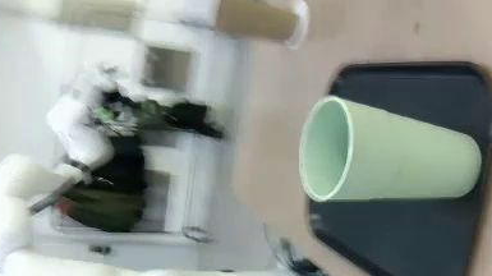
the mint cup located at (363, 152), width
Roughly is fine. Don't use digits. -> Seventy-five millimetres.
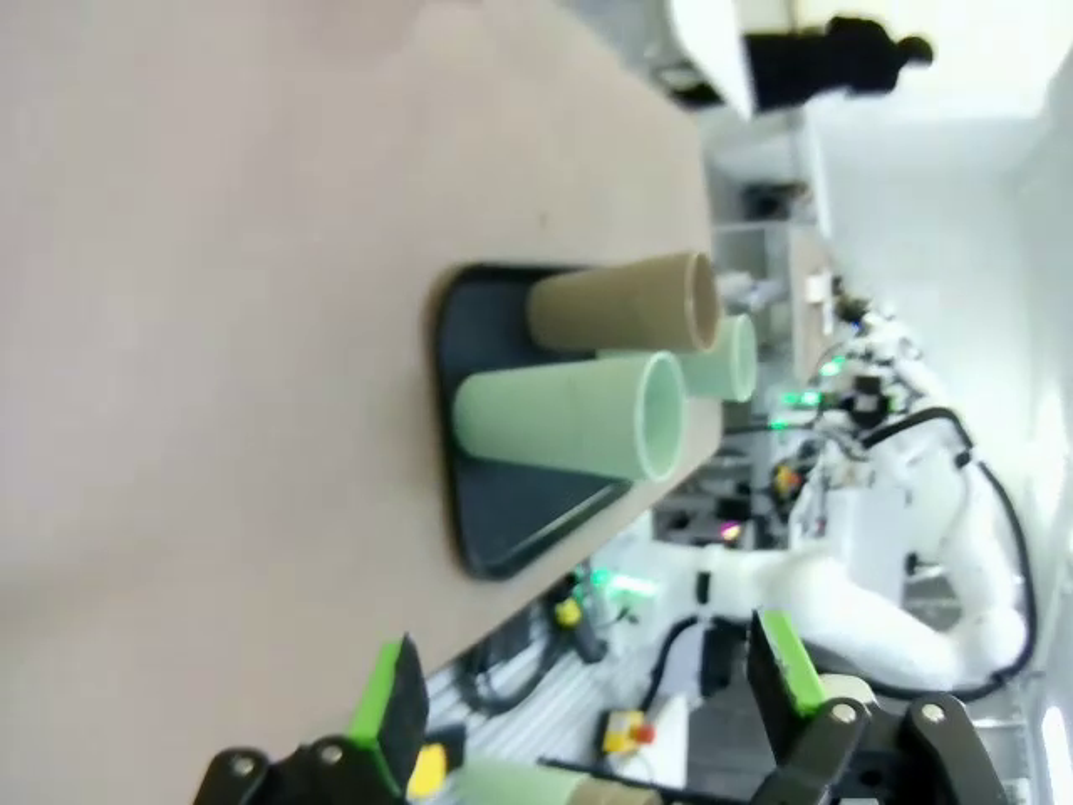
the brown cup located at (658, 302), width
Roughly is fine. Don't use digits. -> Sixty-nine millimetres.
